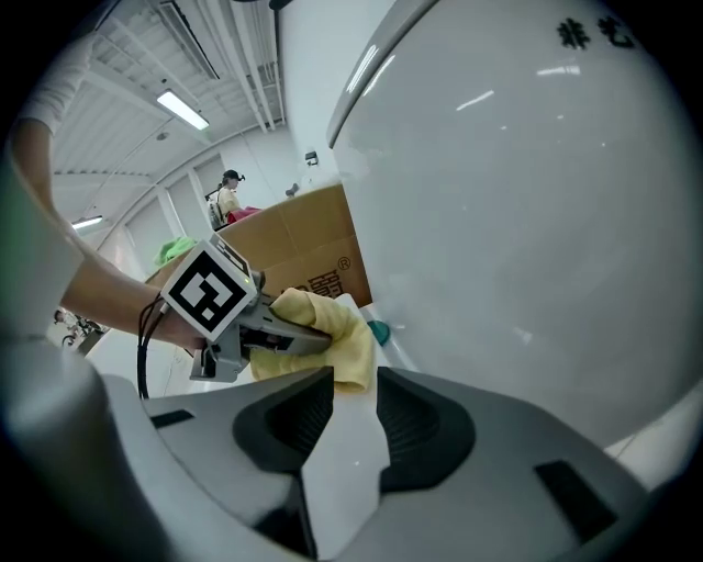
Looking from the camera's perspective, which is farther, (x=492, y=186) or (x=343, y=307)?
(x=343, y=307)

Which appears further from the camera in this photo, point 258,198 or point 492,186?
point 258,198

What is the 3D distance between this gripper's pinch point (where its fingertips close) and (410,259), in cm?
9.7

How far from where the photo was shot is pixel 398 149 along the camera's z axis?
0.087 meters

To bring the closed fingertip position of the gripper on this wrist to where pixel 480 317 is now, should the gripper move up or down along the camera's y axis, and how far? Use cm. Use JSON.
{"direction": "up", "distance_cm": 3.5}

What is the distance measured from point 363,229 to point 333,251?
0.180 metres

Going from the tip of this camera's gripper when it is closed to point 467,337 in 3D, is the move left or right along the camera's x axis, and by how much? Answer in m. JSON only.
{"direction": "right", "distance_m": 0.082}

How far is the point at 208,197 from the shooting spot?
270.5 centimetres

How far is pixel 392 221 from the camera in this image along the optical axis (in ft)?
0.454

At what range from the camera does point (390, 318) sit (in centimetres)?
26.0

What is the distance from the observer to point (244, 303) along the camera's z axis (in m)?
0.128

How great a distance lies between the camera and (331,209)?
13.85 inches

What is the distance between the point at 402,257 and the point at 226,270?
152 millimetres

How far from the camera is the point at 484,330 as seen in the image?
78mm

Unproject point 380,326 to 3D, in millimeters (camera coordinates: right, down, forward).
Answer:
(47, 72, 285)

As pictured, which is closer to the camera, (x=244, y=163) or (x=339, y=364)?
(x=339, y=364)

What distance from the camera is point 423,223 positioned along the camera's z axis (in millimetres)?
99

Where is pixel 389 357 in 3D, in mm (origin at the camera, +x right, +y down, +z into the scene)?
(55, 111, 243)

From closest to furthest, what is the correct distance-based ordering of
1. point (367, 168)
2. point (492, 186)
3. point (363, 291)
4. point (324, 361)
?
point (492, 186) < point (367, 168) < point (324, 361) < point (363, 291)

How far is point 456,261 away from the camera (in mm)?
84

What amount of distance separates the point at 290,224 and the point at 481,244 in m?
0.360

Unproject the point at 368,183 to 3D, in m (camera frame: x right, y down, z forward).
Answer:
(0.015, -0.103, 0.152)

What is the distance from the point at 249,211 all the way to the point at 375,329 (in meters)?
0.575

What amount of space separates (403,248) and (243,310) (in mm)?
166

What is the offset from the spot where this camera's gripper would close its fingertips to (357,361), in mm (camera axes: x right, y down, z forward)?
(11, 37, 80)

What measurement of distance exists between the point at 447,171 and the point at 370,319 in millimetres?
292

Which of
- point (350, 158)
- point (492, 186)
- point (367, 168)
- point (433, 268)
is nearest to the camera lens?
point (492, 186)
